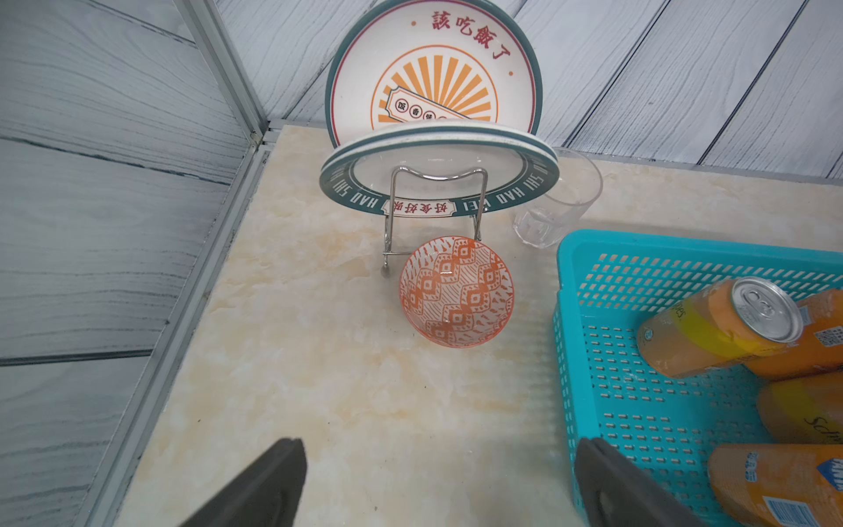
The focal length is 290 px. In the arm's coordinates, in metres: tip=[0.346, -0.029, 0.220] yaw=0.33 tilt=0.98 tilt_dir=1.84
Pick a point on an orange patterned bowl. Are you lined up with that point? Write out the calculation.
Orange patterned bowl: pixel (455, 288)
Spot straight below the gripper: (413, 451)
Error right in the picture ≈ 0.044 m
Error up in the picture ≈ 0.154 m
Picture right, in the arm's axes = (cos(yaw), sin(yaw)) = (cos(0.33), sin(0.33)) = (0.946, 0.324)
Picture up, in the arm's axes = (-sin(yaw), cos(yaw)) = (-0.324, 0.946)
Move = error right × picture right + error up × picture up = 0.044 × (0.946, 0.324) + 0.154 × (-0.324, 0.946) = (-0.008, 0.160) m
New position = tip + move = (0.346, -0.029) + (-0.008, 0.160) = (0.338, 0.131) m
Distance to move = √((-0.008)² + 0.160²) = 0.160 m
Lined up (within 0.02 m)? 0.160 ≥ 0.02, so no
